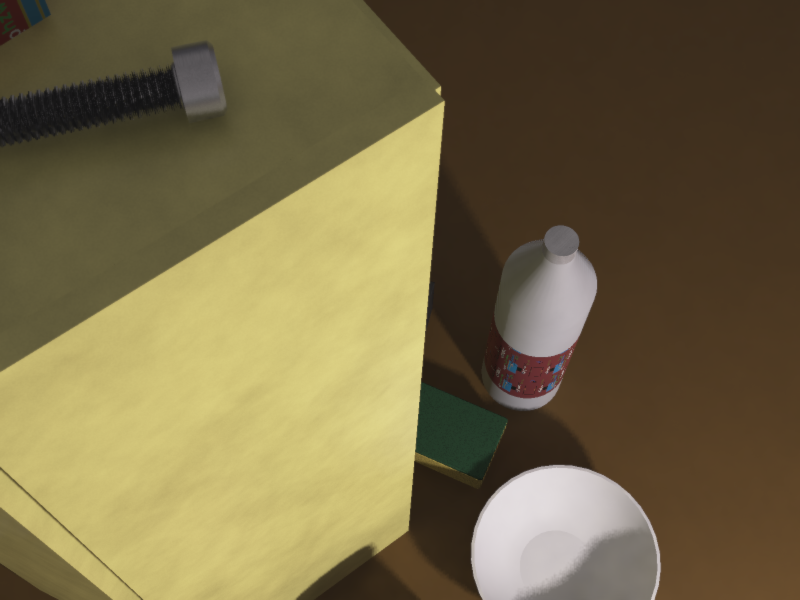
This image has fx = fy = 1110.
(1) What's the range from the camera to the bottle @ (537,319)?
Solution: 1003 mm
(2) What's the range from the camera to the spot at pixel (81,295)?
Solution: 427 mm
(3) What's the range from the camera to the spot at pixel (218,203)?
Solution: 445 mm
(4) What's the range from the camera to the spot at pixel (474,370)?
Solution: 1234 mm
